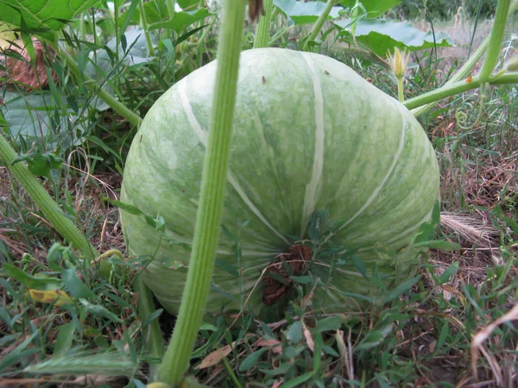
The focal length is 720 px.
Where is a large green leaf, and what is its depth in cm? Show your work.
Location: (392, 35)
Opposite edges: (334, 23), (453, 43)
Span in pixels = √((453 − 334)² + (43 − 23)²) = 121 px
Physical span ≈ 18.6 cm
Distance = focal length × physical span ÷ span in pixels = 720 × 18.6 ÷ 121 = 110.7 cm
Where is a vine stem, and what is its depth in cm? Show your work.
Location: (95, 86)
Opposite edges: (47, 41), (139, 125)
Span in pixels = √((139 − 47)² + (125 − 41)²) = 125 px
Physical span ≈ 14.0 cm
Distance = focal length × physical span ÷ span in pixels = 720 × 14.0 ÷ 125 = 80.6 cm
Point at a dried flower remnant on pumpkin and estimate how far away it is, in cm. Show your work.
Location: (278, 267)
Opposite edges: (263, 303), (304, 245)
Span in pixels = √((304 − 263)² + (303 − 245)²) = 71 px
Physical span ≈ 6.2 cm
Distance = focal length × physical span ÷ span in pixels = 720 × 6.2 ÷ 71 = 62.9 cm
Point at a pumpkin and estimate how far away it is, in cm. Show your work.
Location: (284, 185)
Opposite edges: (121, 193), (437, 178)
Span in pixels = √((437 − 121)² + (193 − 178)²) = 316 px
Physical span ≈ 27.1 cm
Distance = focal length × physical span ÷ span in pixels = 720 × 27.1 ÷ 316 = 61.7 cm
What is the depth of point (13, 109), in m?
0.893
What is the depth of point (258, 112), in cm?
60.5
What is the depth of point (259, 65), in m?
0.628
